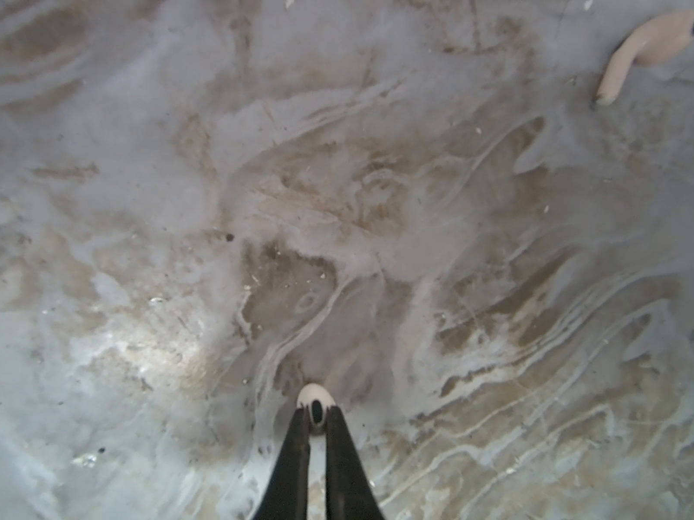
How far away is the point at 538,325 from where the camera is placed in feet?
0.42

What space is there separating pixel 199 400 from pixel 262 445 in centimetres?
2.8

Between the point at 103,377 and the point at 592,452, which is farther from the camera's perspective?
the point at 592,452

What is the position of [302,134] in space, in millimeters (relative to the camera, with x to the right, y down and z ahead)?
(-15, -40, 97)

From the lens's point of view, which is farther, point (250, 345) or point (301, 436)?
point (250, 345)

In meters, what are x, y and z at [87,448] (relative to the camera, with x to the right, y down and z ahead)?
(-0.089, 0.061, 0.092)

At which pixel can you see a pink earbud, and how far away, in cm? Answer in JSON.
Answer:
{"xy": [646, 49], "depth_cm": 11.9}

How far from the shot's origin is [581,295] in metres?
0.13

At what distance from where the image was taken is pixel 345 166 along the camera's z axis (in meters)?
0.10

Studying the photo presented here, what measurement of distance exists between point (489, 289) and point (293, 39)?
0.360 ft

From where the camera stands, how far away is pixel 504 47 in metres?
0.11

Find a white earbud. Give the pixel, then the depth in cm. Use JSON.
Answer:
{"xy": [314, 392], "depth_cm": 10.7}

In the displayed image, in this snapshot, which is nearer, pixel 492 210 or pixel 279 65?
pixel 279 65

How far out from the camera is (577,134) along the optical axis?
12.1 centimetres

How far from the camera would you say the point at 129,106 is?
0.08 meters

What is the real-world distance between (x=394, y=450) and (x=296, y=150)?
0.11 metres

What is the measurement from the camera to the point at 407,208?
4.27 inches

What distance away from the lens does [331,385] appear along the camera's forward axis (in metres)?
0.11

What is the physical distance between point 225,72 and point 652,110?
0.533 feet
